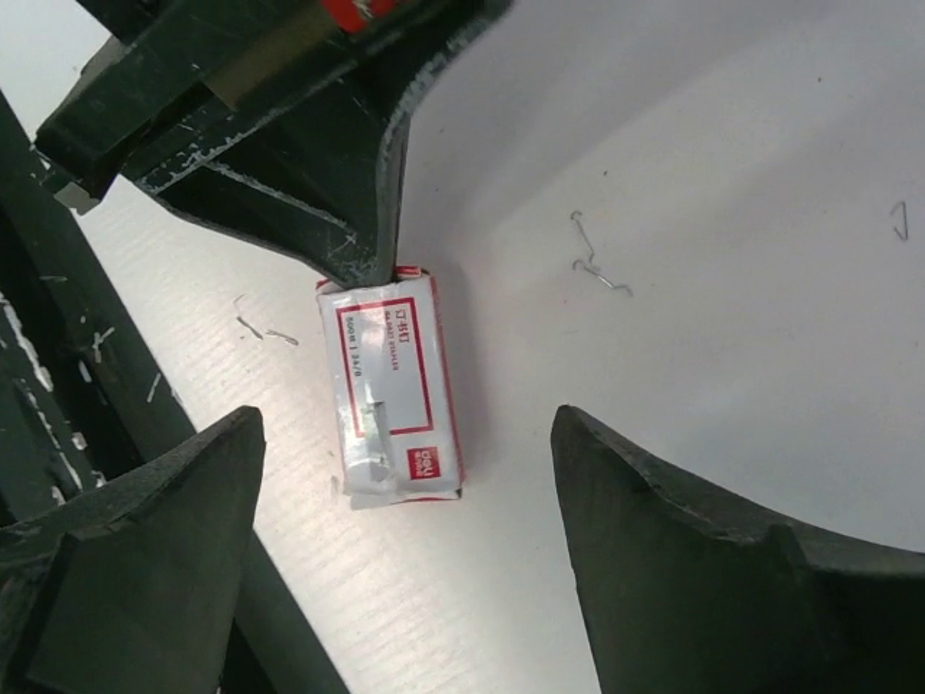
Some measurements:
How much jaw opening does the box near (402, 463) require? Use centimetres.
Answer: Just about 3.8 cm.
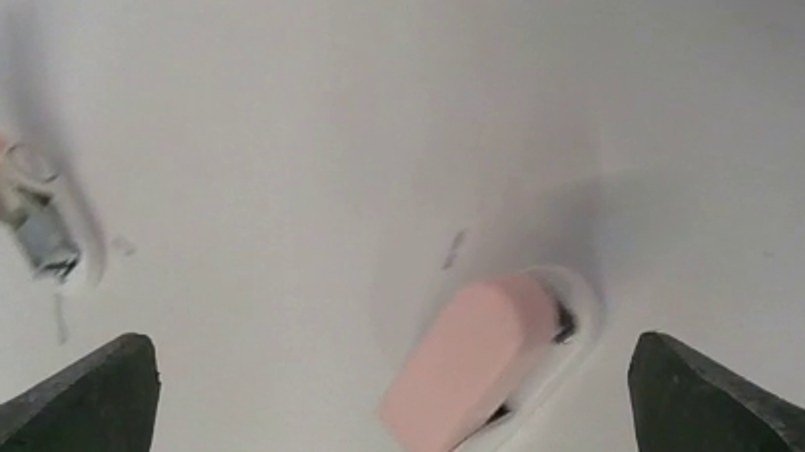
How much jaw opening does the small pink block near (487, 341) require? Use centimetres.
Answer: Just about 2.5 cm.
